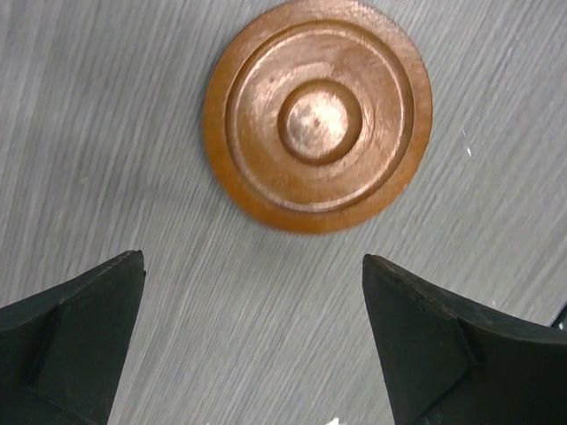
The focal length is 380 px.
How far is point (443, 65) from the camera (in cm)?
18.6
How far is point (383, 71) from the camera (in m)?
0.17
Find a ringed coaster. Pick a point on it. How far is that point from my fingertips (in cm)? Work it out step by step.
Where the fingertips would meet: pixel (251, 261), depth ≈ 14.9 cm
Ringed coaster: pixel (320, 104), depth ≈ 17.7 cm
Forward = object depth - fingertip depth = 17.7 - 14.9 = 2.8 cm
Right of the fingertips ≈ 3.1 cm
Down from the fingertips ≈ -6.9 cm
Distance = sqrt(forward^2 + right^2 + down^2) = sqrt(2.8^2 + 3.1^2 + (-6.9)^2) = 8.1 cm
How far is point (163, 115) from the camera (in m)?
0.18
